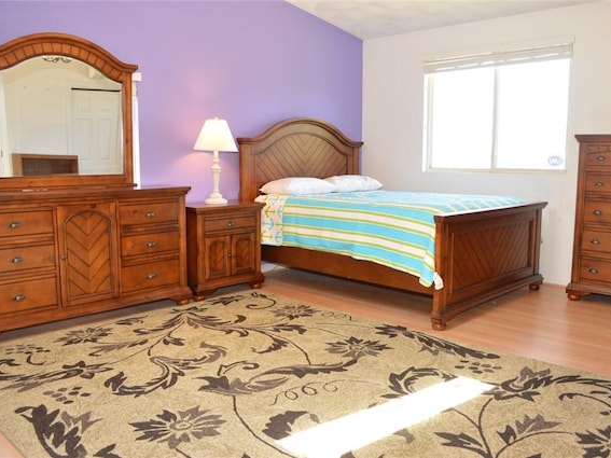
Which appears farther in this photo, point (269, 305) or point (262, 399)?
point (269, 305)

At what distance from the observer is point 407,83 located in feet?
19.1

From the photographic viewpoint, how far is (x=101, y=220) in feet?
12.2

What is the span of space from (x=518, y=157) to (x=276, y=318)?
2845 mm

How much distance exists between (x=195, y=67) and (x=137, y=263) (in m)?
1.78

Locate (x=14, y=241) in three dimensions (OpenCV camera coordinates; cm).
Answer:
(-173, 8, 334)

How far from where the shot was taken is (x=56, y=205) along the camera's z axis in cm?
349

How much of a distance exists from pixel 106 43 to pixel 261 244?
6.47 feet

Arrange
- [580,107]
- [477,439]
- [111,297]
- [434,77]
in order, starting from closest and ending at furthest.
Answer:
[477,439] < [111,297] < [580,107] < [434,77]

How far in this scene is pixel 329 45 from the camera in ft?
19.0

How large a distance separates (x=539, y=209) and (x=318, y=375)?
105 inches

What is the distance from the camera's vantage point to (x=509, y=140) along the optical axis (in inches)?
205

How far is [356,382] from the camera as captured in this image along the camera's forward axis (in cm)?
277

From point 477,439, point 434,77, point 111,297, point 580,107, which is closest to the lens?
point 477,439

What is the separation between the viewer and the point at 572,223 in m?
4.79

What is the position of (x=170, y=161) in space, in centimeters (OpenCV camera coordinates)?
(-111, -56, 461)

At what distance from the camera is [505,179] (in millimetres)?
5194

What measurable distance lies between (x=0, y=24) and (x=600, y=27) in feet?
14.6

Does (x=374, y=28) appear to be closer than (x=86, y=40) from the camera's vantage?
No

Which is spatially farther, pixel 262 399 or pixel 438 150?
pixel 438 150

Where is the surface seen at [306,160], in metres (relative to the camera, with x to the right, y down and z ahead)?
(0.01, -0.69, 5.59)

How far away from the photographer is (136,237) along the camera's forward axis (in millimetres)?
3902

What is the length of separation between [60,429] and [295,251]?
2691mm
